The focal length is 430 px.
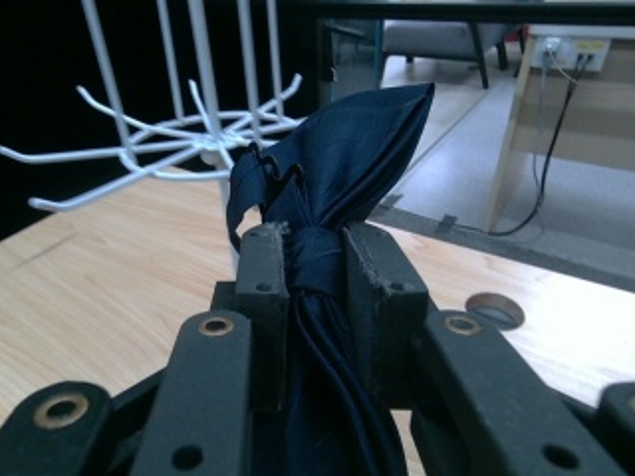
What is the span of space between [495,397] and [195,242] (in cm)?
47.3

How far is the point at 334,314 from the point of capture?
93 mm

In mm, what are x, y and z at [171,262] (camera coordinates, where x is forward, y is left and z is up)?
(470, 164, -28)

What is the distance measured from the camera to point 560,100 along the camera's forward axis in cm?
127.9

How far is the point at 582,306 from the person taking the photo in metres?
0.406

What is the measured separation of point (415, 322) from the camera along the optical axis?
0.260 ft

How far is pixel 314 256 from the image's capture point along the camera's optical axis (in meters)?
0.099

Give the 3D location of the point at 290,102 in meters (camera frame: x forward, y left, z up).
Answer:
(1.487, 0.095, 0.470)

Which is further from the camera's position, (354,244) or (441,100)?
(441,100)

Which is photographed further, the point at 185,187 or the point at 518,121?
the point at 518,121

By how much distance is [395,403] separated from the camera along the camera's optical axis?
3.34 inches

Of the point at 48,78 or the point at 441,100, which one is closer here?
the point at 48,78

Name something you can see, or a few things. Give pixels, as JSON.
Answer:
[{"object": "bow tie", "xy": [336, 165]}]

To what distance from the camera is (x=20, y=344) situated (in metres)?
0.374

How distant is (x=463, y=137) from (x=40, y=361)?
90.22 inches

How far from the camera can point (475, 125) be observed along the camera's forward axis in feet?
7.966

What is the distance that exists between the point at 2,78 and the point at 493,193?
4.778ft

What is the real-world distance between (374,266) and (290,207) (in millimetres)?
35
